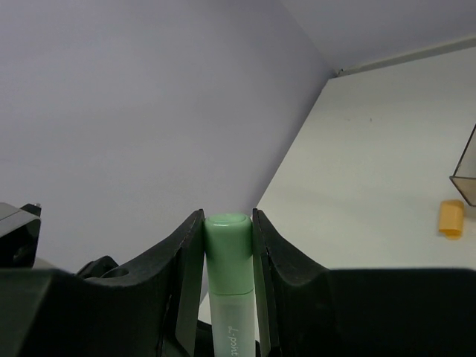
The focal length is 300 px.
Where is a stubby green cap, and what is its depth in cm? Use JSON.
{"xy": [228, 251], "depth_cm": 14.6}
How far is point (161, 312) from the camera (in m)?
0.063
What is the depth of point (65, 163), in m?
0.487
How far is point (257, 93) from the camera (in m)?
0.647
